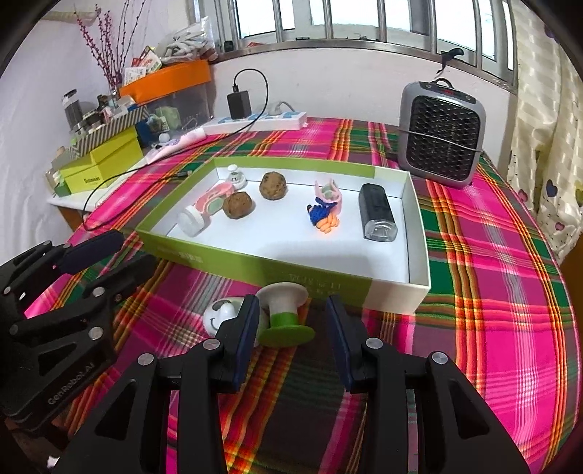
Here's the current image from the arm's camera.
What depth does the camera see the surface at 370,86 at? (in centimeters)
45.0 cm
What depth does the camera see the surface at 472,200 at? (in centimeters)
22.5 cm
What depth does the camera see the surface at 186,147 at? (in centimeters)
42.5 cm
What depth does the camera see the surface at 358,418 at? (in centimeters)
9.5 cm
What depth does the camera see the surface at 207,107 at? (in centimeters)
57.8 cm
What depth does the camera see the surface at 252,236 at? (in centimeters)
20.5 cm
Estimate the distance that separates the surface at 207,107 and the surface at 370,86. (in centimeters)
48.8 cm
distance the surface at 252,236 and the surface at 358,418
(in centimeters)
17.0 cm
